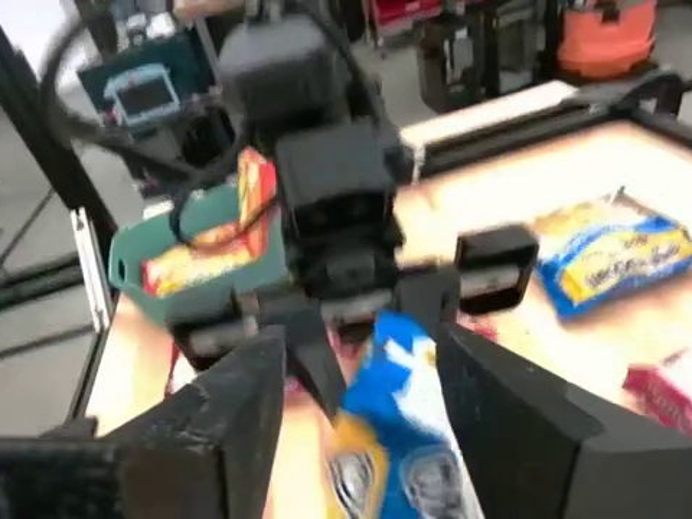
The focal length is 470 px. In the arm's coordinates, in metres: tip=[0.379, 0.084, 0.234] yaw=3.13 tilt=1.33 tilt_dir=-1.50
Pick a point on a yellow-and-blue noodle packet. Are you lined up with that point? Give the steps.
Yellow-and-blue noodle packet: pixel (616, 247)
Going straight down, the gripper lands at: (409, 475)
Offset right in the picture ≈ 0.198 m
Offset up in the picture ≈ 0.263 m
Picture right, in the arm's axes = (cos(yaw), sin(yaw)) = (cos(3.13), sin(3.13)) = (-1.000, 0.012)
Picture up, in the arm's axes = (-sin(yaw), cos(yaw)) = (-0.012, -1.000)
Move = offset right × picture right + offset up × picture up = 0.198 × (-1.000, 0.012) + 0.263 × (-0.012, -1.000) = (-0.201, -0.261) m
Target = tip + move = (0.379, 0.084) + (-0.201, -0.261) = (0.178, -0.177) m
Length of the move = √((-0.201)² + (-0.261)²) = 0.329 m
Lined up (within 0.02 m)? 0.329 ≥ 0.02, so no
